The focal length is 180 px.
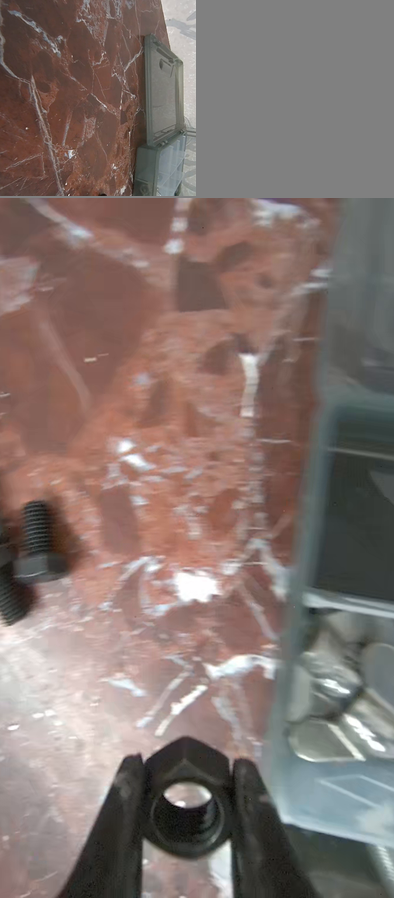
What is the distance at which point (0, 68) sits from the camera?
0.463ft

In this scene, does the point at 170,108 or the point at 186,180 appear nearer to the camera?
the point at 170,108

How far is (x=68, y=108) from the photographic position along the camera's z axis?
0.199 m

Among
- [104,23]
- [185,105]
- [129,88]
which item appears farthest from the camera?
[185,105]

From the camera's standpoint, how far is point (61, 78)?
0.625ft

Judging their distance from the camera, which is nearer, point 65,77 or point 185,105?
point 65,77

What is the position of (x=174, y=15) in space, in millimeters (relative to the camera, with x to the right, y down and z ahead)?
(193, -193, 468)

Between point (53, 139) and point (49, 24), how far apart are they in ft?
0.335

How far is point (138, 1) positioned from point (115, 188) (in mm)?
302

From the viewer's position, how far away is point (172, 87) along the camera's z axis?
1.786ft

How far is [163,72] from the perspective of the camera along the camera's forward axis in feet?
1.523

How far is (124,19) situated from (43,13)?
0.154m

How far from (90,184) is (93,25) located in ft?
0.634

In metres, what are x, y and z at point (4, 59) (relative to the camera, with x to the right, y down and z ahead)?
(-0.070, -0.026, 0.143)

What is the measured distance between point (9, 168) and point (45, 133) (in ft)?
0.139

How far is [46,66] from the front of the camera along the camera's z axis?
0.174 meters

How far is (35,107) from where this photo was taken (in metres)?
0.166

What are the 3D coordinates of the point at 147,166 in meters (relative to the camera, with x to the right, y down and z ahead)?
(0.096, 0.126, 0.338)

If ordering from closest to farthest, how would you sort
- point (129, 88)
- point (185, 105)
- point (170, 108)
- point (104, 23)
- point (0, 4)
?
point (0, 4) < point (104, 23) < point (129, 88) < point (170, 108) < point (185, 105)

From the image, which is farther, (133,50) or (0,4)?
(133,50)

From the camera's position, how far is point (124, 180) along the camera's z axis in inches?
12.67

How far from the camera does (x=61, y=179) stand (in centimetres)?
19.5

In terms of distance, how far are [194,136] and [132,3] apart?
79.0cm
